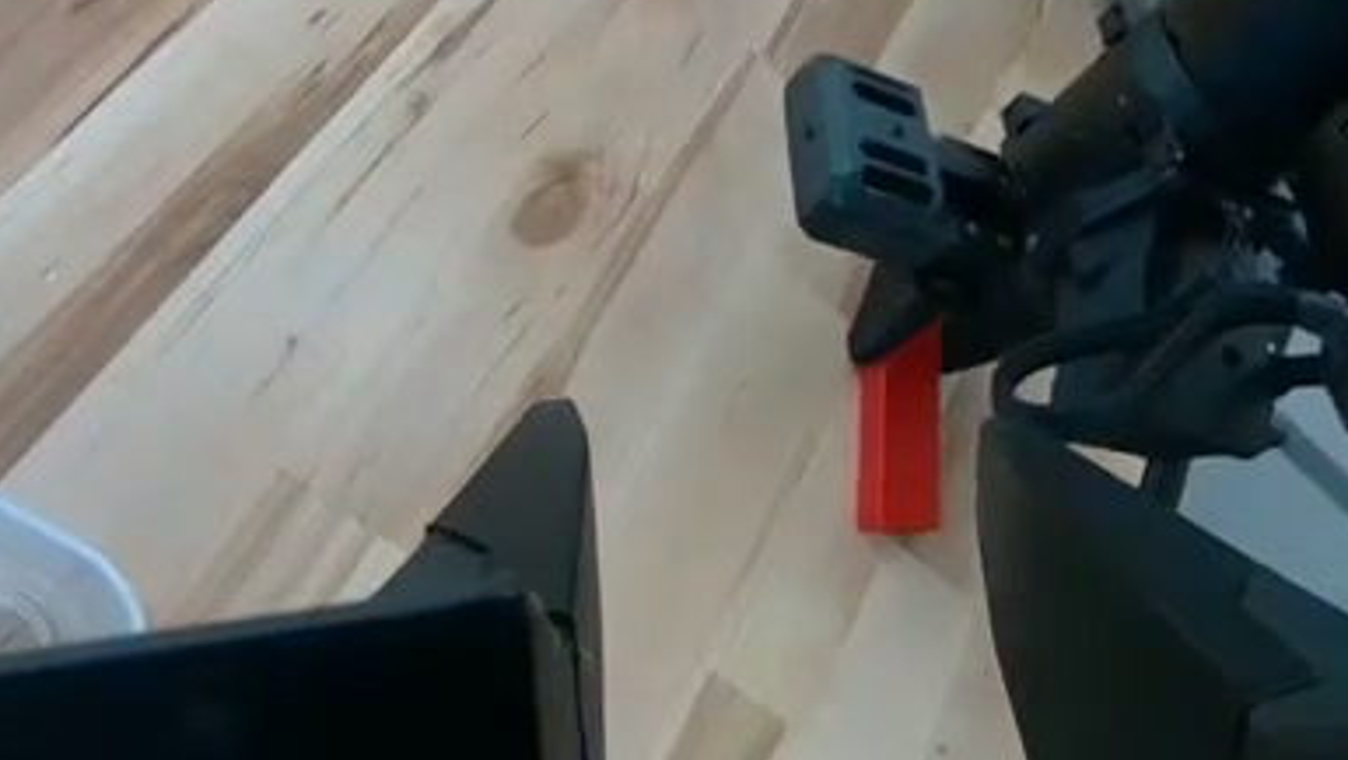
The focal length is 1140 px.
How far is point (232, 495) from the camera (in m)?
0.279
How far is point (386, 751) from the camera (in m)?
0.043
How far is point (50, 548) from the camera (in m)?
0.257
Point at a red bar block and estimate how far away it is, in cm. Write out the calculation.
Position in the image: (901, 408)
Edge pixels: (898, 351), (898, 534)
Size in pixels = 534 − 351 = 183 px
Physical size ≈ 5.9 cm
Distance from the camera = focal length × physical size / size in pixels = 1140 × 5.9 / 183 = 36.8 cm
